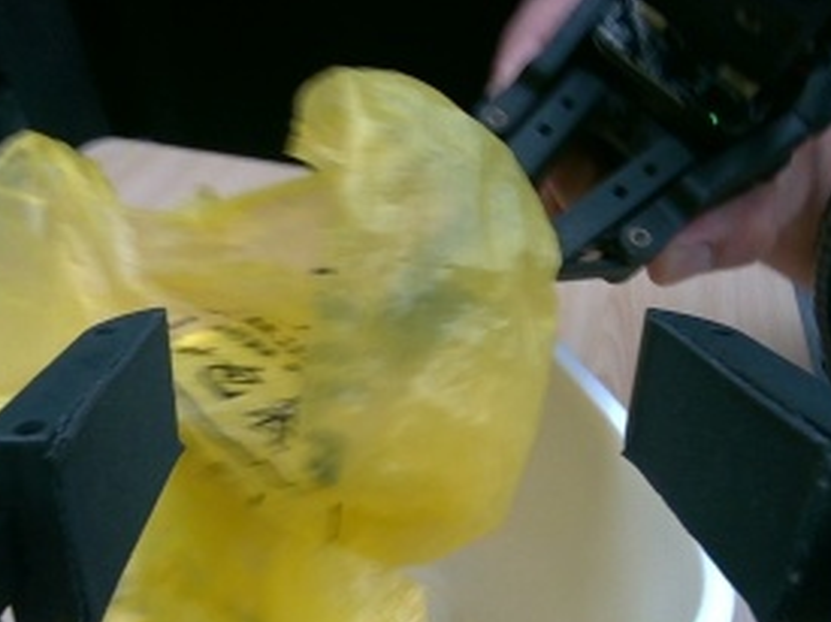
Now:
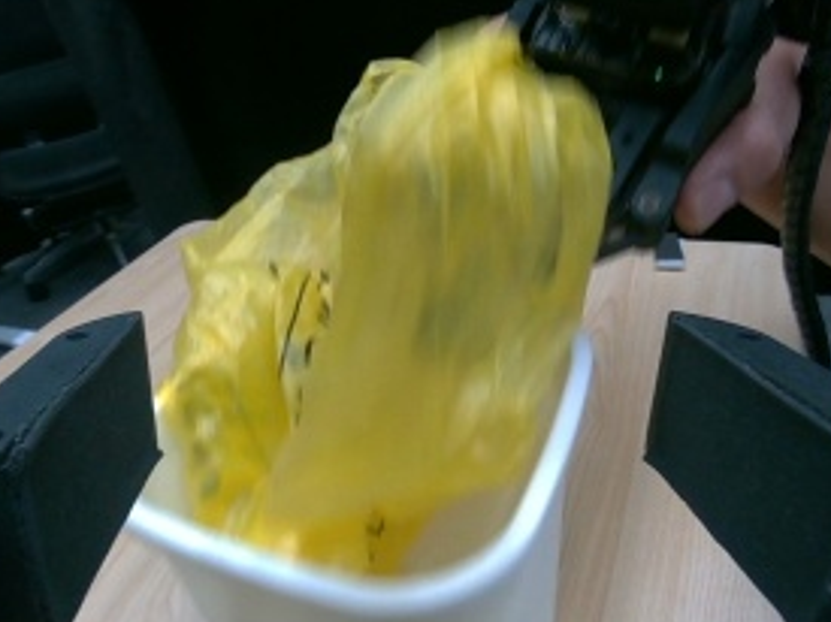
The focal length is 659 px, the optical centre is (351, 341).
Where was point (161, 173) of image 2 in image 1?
[42, 57]
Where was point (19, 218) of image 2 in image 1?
out of view
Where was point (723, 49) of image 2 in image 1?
moved
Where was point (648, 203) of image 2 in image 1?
moved
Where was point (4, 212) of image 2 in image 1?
out of view
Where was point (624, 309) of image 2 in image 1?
[624, 310]
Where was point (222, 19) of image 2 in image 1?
out of view
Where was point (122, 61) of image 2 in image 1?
out of view
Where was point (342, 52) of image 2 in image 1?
out of view
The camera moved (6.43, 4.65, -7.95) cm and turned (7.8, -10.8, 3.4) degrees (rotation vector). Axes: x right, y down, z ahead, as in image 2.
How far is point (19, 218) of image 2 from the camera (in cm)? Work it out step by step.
Match in image 1: out of view, so can't triangulate
Depth by eye ≈ 233.0 cm
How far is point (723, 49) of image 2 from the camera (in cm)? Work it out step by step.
Match in image 1: it moved, so can't triangulate
Depth by eye ≈ 17.7 cm
